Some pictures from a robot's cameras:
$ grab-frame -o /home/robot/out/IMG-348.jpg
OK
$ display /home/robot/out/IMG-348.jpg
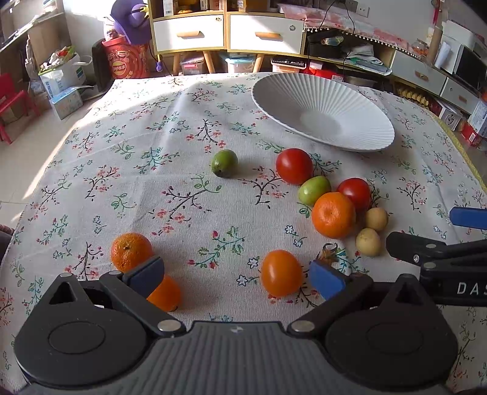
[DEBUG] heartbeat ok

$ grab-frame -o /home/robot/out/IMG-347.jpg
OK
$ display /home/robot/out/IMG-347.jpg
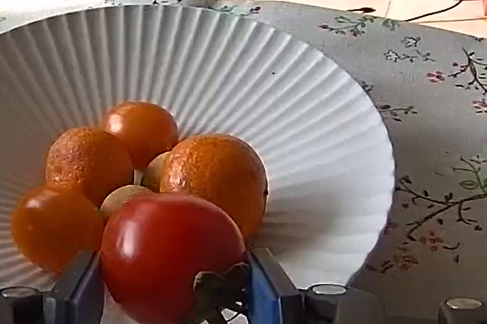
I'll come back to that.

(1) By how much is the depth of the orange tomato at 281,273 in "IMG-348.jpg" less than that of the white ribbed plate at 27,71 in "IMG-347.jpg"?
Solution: 0.137 m
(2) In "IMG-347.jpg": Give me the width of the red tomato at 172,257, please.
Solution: 0.031 m
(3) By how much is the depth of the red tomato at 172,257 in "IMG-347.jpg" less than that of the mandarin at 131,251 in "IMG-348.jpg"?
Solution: 0.028 m
